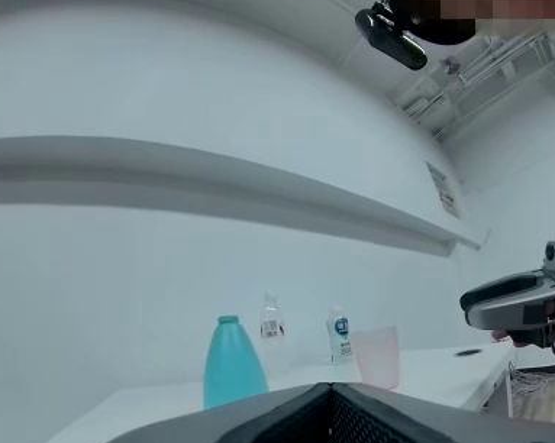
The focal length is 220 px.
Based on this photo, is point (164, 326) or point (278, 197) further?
point (278, 197)

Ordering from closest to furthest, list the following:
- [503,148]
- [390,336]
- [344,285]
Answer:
[390,336] < [344,285] < [503,148]

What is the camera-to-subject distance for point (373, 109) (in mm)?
1553

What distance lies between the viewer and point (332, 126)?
115.7 centimetres

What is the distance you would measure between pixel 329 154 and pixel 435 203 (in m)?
0.99

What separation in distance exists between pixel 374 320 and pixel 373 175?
0.76m

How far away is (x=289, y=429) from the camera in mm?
57

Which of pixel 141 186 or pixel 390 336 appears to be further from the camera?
pixel 141 186

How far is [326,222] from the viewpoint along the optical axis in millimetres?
1032

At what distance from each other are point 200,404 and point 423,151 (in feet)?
7.35

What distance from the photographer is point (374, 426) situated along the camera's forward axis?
48 millimetres

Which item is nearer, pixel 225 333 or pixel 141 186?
pixel 225 333

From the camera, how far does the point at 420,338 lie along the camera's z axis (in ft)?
3.11

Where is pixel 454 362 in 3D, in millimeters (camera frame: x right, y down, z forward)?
(303, 235, 245)

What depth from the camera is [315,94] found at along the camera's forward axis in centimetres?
124.1

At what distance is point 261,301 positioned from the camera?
73.9 cm

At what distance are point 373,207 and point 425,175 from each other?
79.2cm

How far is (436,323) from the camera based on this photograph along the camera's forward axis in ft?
3.47

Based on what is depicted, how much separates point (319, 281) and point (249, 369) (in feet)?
2.34

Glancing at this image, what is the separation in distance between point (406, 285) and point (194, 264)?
3.584ft

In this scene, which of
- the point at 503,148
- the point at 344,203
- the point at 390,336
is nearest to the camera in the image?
the point at 390,336

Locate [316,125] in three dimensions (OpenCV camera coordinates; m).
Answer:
(0.178, -0.488, 1.091)

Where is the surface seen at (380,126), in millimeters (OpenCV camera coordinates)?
(697, -717, 1465)
